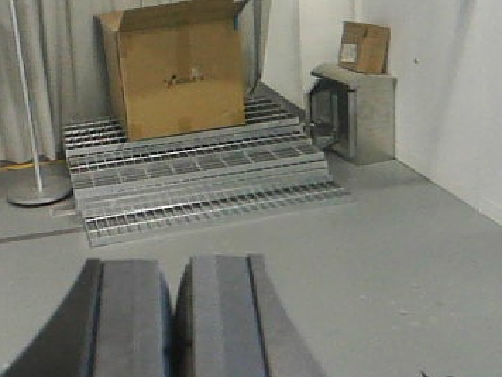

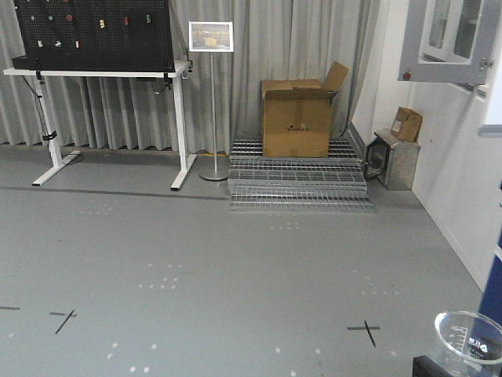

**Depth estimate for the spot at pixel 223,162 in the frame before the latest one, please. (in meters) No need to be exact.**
2.7 m.

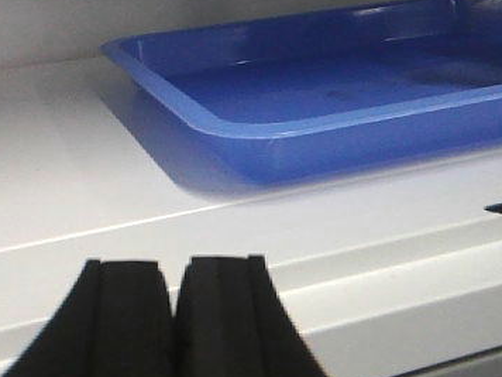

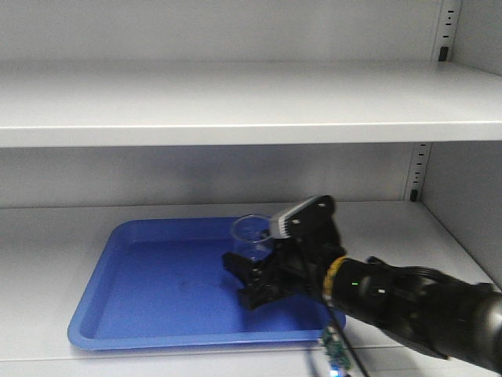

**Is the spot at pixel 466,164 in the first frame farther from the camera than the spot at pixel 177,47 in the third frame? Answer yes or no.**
Yes.

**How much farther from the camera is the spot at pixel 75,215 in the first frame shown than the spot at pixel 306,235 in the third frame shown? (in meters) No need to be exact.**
2.3 m.

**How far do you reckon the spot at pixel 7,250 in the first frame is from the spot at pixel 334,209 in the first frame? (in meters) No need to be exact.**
1.1 m.

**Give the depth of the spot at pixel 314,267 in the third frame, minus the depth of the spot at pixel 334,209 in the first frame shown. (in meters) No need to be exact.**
-2.3 m.

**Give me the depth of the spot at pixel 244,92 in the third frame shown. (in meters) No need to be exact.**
0.4 m.

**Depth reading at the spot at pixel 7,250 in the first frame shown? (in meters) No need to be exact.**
2.3 m.

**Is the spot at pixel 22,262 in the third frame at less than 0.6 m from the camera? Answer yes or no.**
Yes.

